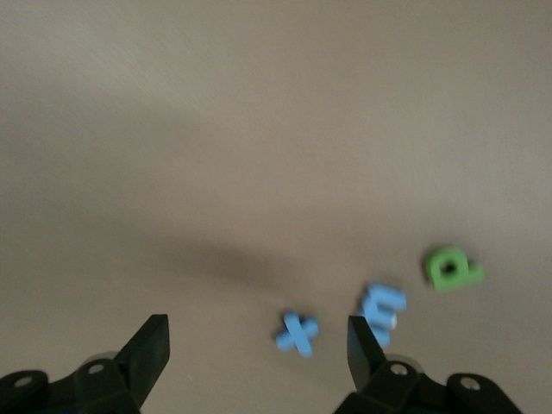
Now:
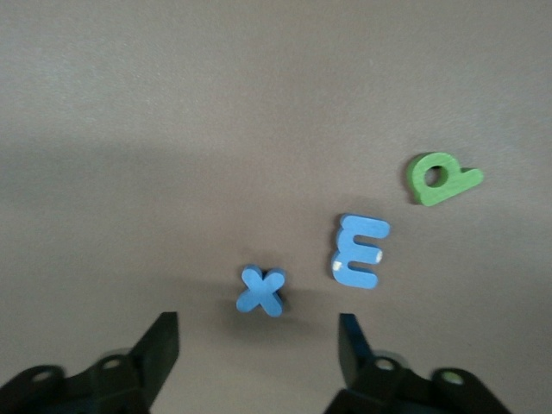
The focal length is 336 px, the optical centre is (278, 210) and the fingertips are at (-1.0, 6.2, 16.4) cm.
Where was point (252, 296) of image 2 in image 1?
[290, 338]
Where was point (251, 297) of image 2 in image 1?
[289, 338]
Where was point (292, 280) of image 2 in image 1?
[324, 331]
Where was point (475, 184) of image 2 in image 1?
[477, 279]
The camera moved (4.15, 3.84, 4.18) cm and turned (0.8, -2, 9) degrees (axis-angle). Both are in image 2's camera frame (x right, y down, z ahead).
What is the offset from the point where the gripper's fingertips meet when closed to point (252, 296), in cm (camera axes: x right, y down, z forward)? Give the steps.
In image 1: (290, 338)
Lens distortion: small
With the camera's turn undone = (290, 338) rotated by (-0.8, 2, -9) degrees = (322, 339)
Disparity in x = 322 - 252 = 70 px
Pixels from centre = 322 - 278 = 44 px
Depth = (focal length * move right - pixels from centre * move ahead) / disparity = (336 * 4.15 - 44 * 4.18) / 70 = (1394.4 - 183.92) / 70 = 1210.48 / 70 = 17.3 cm
Right of the camera = (x - centre x) * depth / focal length = (252 - 278) * 17.3 / 336 = -1.3 cm
Down from the camera = (y - centre y) * depth / focal length = (296 - 210) * 17.3 / 336 = 4.4 cm
Offset = (right, down, depth) - fingertips = (-1.3, 4.4, 17.3) - (-1.0, 6.2, 16.4) = (-0.3, -1.8, 0.9) cm
Between the fingers? maybe
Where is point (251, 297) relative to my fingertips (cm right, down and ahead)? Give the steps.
In image 1: (289, 338)
Lens distortion: small
With the camera's turn undone = (289, 338) rotated by (-0.8, 2, -9) degrees = (321, 339)
Disparity in x = 321 - 251 = 70 px
Pixels from centre = 321 - 278 = 43 px
Depth = (focal length * move right - pixels from centre * move ahead) / disparity = (336 * 4.15 - 43 * 4.18) / 70 = (1394.4 - 179.74) / 70 = 1214.66 / 70 = 17.4 cm
Right of the camera = (x - centre x) * depth / focal length = (251 - 278) * 17.4 / 336 = -1.4 cm
Down from the camera = (y - centre y) * depth / focal length = (297 - 210) * 17.4 / 336 = 4.5 cm
Offset = (right, down, depth) - fingertips = (-1.4, 4.5, 17.4) - (-1.0, 6.2, 16.4) = (-0.4, -1.7, 1.0) cm
Between the fingers? maybe
